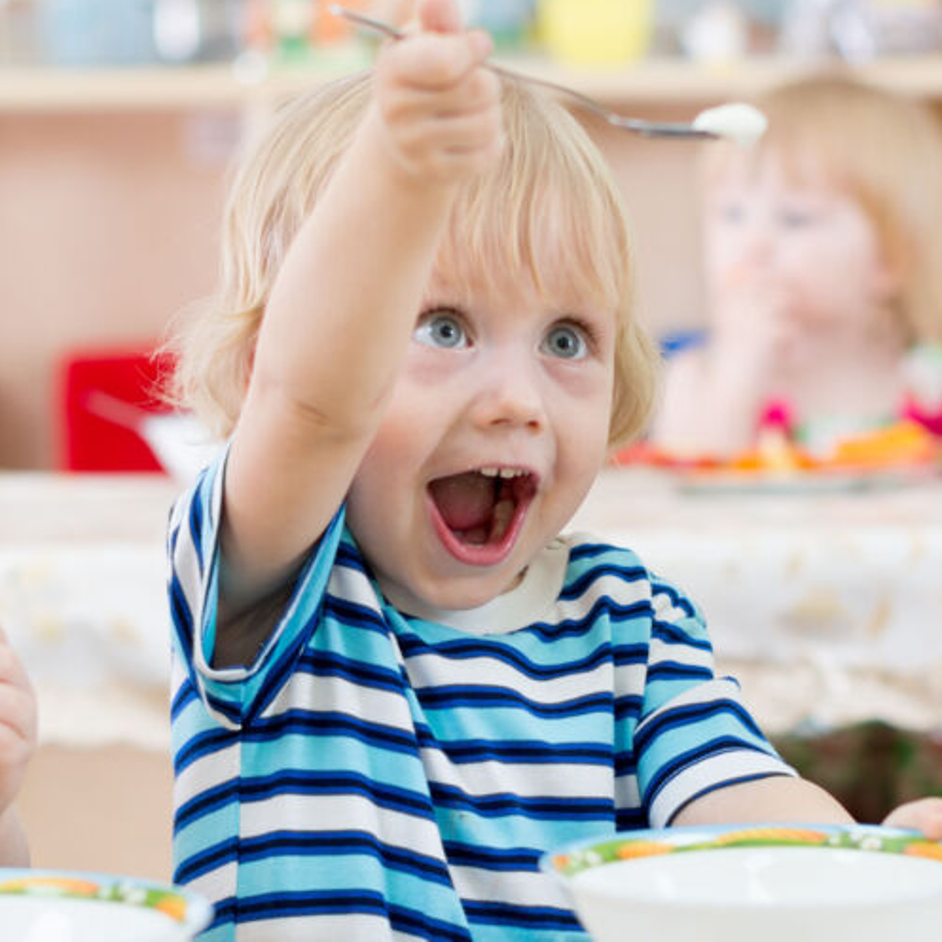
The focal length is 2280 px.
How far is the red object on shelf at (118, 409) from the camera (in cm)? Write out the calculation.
Endpoints: (113, 348), (113, 474)
Actual span ~ 20.4 cm
Span in the image = 474 - 348 = 126 px
Depth = focal length * actual span / span in the image = 2280 * 20.4 / 126 = 369.1 cm
